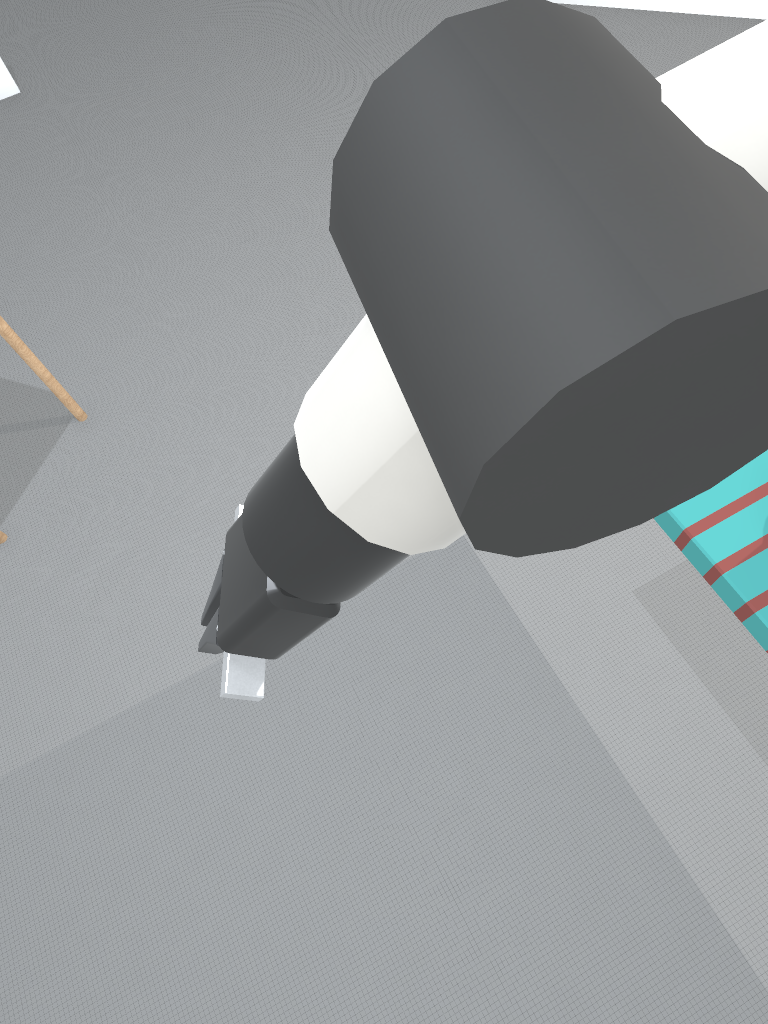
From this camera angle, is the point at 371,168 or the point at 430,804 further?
the point at 430,804

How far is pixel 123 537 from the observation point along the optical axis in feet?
5.11

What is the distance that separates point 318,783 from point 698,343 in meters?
1.31

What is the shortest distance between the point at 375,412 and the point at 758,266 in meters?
0.08

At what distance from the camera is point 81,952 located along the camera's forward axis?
117.1 cm

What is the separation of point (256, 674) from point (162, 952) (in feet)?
4.01

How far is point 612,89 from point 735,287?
1.99 inches

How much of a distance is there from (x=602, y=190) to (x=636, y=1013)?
53.25 inches

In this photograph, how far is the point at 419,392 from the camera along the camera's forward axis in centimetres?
12.8

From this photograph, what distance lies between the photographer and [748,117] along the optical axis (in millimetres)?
114

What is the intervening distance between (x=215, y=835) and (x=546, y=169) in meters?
1.37

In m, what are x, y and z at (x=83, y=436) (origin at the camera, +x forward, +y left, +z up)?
(1.708, 0.805, 0.202)

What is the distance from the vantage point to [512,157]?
0.11 metres

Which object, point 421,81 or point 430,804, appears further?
point 430,804

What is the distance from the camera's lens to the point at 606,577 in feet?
4.57

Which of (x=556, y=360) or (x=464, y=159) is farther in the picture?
(x=464, y=159)

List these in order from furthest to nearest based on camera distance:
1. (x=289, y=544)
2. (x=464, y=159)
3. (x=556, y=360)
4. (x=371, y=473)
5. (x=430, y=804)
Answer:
(x=430, y=804) > (x=289, y=544) > (x=371, y=473) > (x=464, y=159) > (x=556, y=360)

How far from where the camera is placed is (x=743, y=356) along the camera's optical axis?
106 millimetres

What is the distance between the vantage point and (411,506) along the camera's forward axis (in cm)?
16.1

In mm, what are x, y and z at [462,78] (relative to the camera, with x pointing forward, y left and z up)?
(123, -15, 84)

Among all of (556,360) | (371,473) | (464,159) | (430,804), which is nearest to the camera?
(556,360)

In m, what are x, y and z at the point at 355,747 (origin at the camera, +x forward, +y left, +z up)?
(1.286, 0.057, -0.475)

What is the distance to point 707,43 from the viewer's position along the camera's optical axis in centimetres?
222.1
